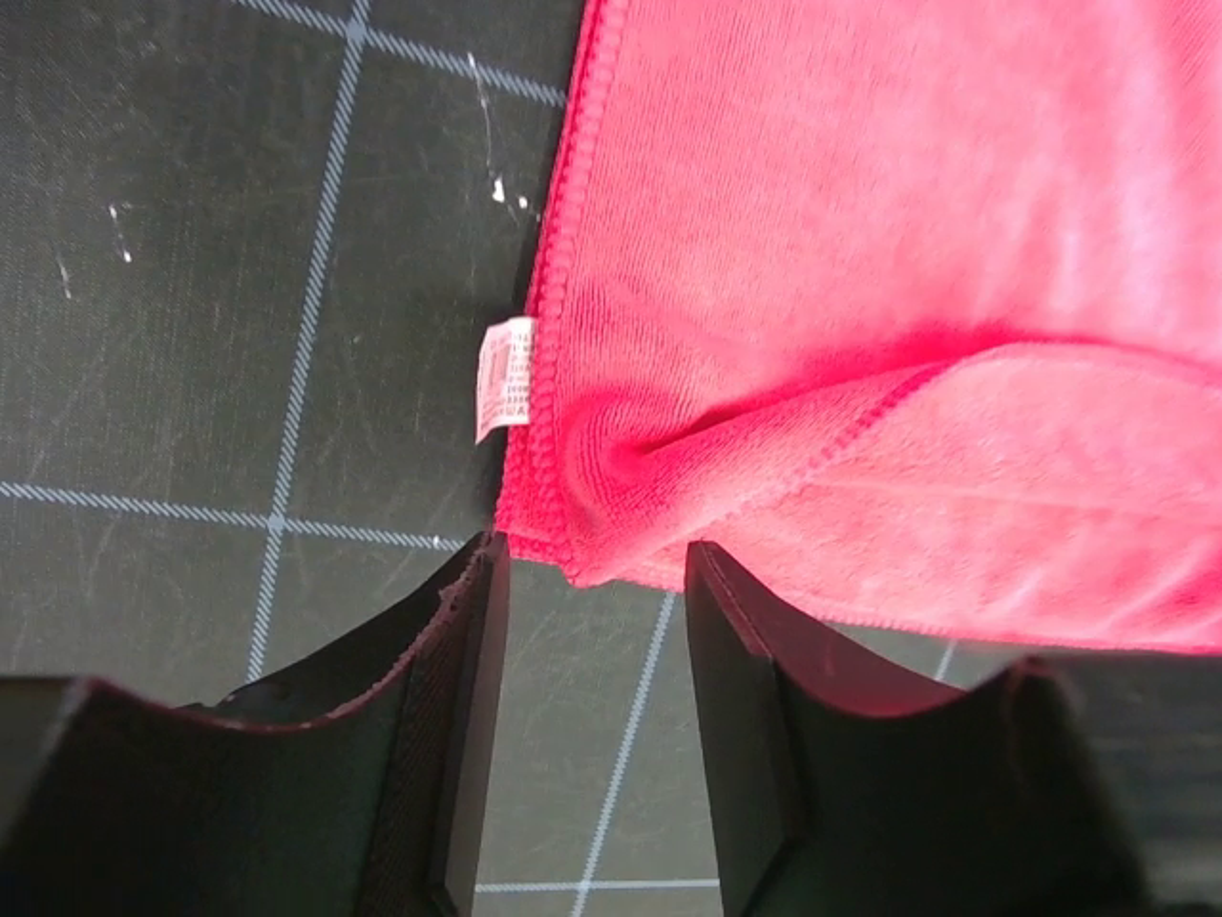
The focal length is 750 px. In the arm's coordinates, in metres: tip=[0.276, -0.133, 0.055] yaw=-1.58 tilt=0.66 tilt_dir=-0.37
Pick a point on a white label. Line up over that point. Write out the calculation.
White label: pixel (503, 392)
Spot straight below the gripper: (566, 511)
Gap right in the picture ≈ -0.012 m
Gap up in the picture ≈ 0.027 m
Picture right, in the arm's axes = (cos(yaw), sin(yaw)) = (cos(-1.58), sin(-1.58)) = (-0.009, -1.000)
Picture up, in the arm's axes = (-sin(yaw), cos(yaw)) = (1.000, -0.009)
Move = gap right × picture right + gap up × picture up = -0.012 × (-0.009, -1.000) + 0.027 × (1.000, -0.009) = (0.027, 0.012) m
New position = tip + move = (0.276, -0.133) + (0.027, 0.012) = (0.303, -0.121) m
Length of the move = √(0.027² + 0.012²) = 0.030 m
Already lined up (within 0.02 m)? 0.030 ≥ 0.02, so no
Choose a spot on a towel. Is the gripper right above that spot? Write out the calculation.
Towel: pixel (875, 300)
Spot straight below the gripper: (566, 511)
Gap right in the picture ≈ 0.084 m
Gap up in the picture ≈ 0.047 m
Picture right, in the arm's axes = (cos(yaw), sin(yaw)) = (cos(-1.58), sin(-1.58)) = (-0.009, -1.000)
Picture up, in the arm's axes = (-sin(yaw), cos(yaw)) = (1.000, -0.009)
Move = gap right × picture right + gap up × picture up = 0.084 × (-0.009, -1.000) + 0.047 × (1.000, -0.009) = (0.046, -0.084) m
New position = tip + move = (0.276, -0.133) + (0.046, -0.084) = (0.322, -0.217) m
Length of the move = √(0.046² + (-0.084)²) = 0.096 m
Lined up (within 0.02 m)? 0.096 ≥ 0.02, so no
